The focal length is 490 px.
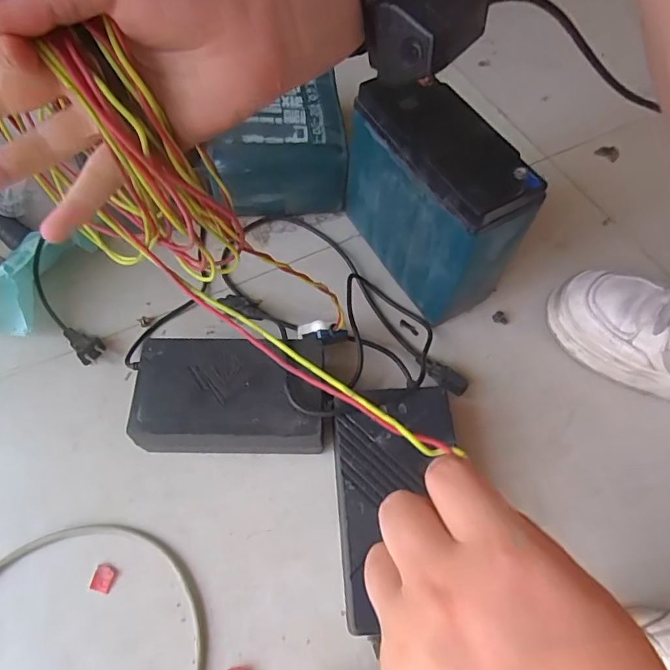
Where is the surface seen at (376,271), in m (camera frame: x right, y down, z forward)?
(0.045, -0.070, 0.546)

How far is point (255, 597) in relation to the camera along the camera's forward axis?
1.267 feet

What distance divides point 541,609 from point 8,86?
276 millimetres

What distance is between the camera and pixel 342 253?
555 millimetres

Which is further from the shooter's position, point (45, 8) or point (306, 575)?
point (306, 575)

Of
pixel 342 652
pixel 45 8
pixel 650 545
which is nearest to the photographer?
pixel 45 8

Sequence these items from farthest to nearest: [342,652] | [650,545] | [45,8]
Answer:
[650,545]
[342,652]
[45,8]

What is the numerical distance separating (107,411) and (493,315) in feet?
1.31

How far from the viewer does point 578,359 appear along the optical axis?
1.639 feet

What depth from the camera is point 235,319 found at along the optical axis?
24.4 cm

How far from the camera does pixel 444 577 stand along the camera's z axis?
149mm

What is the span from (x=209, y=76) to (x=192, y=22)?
2.1 cm

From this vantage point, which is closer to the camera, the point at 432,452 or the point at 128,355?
the point at 432,452

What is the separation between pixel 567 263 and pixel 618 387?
15.1cm

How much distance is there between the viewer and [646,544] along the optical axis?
416 mm

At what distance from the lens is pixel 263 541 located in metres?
0.41

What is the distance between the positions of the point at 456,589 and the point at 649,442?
40.6 centimetres

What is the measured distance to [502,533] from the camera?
15.3cm

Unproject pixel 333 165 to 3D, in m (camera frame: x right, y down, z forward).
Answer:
(-0.003, -0.179, 0.525)

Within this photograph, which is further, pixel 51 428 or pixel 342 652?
pixel 51 428

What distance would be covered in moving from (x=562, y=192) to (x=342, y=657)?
54.0 cm

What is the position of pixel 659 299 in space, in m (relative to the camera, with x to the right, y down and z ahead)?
(0.294, -0.032, 0.460)

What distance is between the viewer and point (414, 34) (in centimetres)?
21.0
